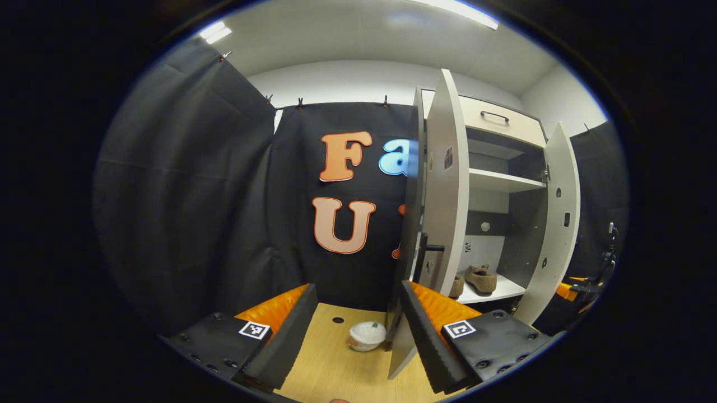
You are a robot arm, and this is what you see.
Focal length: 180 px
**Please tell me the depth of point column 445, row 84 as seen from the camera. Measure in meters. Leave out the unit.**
0.239

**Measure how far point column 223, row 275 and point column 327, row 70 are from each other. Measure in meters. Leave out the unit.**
1.891

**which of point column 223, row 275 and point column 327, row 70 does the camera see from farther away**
point column 327, row 70

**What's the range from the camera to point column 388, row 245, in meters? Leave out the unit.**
0.938

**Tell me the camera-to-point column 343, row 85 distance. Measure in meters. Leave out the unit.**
1.148

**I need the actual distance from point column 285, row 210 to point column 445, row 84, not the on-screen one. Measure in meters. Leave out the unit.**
1.039

